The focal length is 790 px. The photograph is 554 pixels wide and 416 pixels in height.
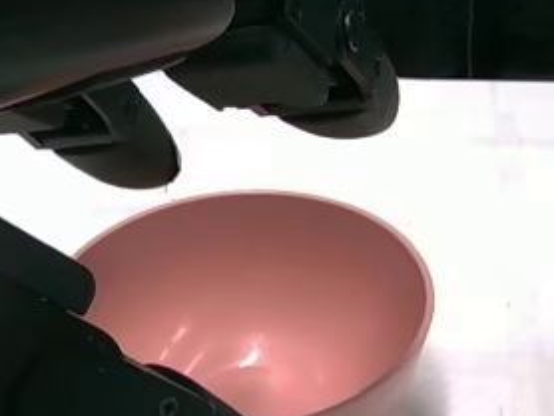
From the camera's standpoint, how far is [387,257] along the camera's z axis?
10.32 inches

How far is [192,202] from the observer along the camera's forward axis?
28.0cm

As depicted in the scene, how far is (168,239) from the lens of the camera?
0.908 ft

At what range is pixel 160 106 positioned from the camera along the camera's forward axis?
1.501 ft

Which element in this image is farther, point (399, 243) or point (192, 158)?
point (192, 158)

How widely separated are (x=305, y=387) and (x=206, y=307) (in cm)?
4.6

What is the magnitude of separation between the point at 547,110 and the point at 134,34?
0.404 m

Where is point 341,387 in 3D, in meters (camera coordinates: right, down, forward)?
(0.022, 0.061, 0.268)

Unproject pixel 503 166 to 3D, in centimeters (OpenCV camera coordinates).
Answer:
(11.2, -2.1, 39.7)

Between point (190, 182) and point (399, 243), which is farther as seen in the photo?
point (190, 182)

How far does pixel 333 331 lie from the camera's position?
27.7 cm

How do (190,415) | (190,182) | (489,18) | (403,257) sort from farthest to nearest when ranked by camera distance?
(489,18) > (190,182) > (403,257) > (190,415)

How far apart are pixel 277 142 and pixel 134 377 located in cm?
31.2

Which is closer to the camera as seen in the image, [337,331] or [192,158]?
[337,331]

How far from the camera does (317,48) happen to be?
12.2cm

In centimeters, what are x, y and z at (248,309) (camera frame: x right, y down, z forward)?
(-1.1, 3.7, 28.6)

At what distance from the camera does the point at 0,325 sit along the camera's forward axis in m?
0.097

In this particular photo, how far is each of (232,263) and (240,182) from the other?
0.105 meters

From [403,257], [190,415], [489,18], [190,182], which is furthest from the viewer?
[489,18]

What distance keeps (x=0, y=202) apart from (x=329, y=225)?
0.179 meters

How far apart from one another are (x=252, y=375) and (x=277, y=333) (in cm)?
1.8

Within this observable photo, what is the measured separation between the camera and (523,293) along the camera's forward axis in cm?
31.0

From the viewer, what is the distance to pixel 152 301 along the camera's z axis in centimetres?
27.4
